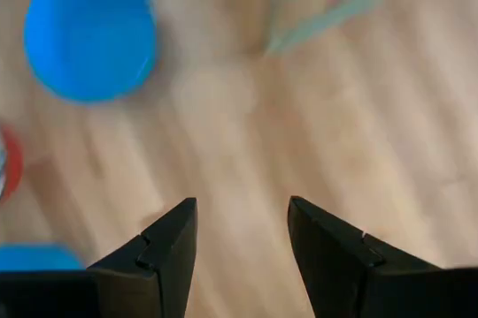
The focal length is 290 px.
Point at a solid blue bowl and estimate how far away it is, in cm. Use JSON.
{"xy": [90, 36], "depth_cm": 28.5}
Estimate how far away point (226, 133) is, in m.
0.28
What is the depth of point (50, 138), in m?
0.31
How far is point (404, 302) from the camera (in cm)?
4.8
